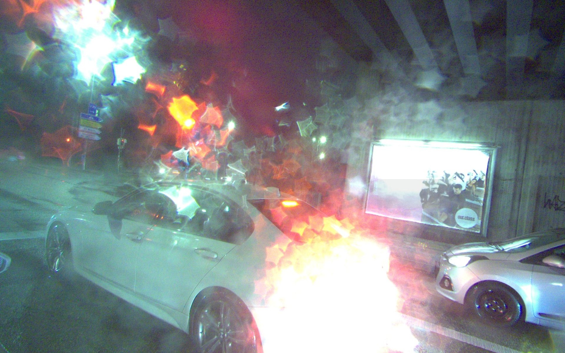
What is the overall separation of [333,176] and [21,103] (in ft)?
215

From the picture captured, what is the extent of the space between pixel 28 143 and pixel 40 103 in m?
6.17

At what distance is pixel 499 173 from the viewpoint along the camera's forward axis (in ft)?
29.5

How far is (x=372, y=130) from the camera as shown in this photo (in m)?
11.0

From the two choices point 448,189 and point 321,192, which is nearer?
point 448,189

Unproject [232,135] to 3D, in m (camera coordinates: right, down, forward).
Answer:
(-13.44, -12.40, 76.54)

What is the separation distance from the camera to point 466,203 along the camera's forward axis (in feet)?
30.5

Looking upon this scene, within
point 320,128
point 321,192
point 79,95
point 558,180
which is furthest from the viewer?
point 320,128

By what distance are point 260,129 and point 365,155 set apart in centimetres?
1872

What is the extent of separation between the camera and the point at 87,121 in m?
24.3

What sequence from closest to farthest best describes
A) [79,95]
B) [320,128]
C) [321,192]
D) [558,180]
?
1. [558,180]
2. [321,192]
3. [79,95]
4. [320,128]

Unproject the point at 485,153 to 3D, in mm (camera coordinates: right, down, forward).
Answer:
(6332, -935, 9087)

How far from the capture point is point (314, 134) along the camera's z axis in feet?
116

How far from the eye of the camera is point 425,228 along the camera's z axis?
994 centimetres

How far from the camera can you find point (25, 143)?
4423cm

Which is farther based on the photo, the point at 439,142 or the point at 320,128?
the point at 320,128

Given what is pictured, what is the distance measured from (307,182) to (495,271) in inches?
492

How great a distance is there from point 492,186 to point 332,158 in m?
10.1

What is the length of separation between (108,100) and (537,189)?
2880cm

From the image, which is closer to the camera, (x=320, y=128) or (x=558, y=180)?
(x=558, y=180)

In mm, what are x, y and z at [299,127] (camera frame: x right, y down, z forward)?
(2081, -7148, 37901)

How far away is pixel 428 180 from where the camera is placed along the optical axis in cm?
989

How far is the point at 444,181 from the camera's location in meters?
9.64
